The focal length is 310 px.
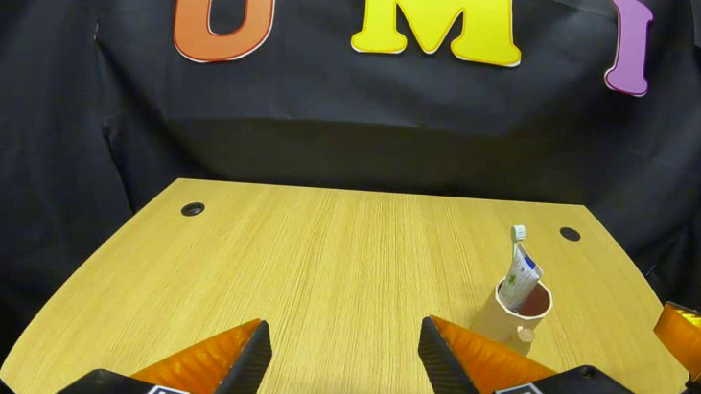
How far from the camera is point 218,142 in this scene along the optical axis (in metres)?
0.592

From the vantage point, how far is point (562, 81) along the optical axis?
0.477 metres

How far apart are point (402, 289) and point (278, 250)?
0.645 feet

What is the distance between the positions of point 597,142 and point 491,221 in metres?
0.357

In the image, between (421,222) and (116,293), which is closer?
(116,293)

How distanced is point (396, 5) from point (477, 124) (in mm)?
299

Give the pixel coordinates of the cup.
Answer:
[510,318]

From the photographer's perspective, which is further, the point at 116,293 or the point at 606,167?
the point at 606,167

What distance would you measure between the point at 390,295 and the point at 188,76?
60.3 cm

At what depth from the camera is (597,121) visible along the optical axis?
50.7 cm

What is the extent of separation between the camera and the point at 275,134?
1.908 ft

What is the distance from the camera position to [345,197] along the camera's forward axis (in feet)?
1.989

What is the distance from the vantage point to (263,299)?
361 mm

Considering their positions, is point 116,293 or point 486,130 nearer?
point 116,293

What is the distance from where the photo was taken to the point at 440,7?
444 mm

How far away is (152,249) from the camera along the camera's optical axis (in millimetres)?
420

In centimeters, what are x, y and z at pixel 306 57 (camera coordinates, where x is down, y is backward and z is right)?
(-29.4, -51.3, -8.1)

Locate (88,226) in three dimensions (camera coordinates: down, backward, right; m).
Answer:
(0.077, -0.531, -0.625)
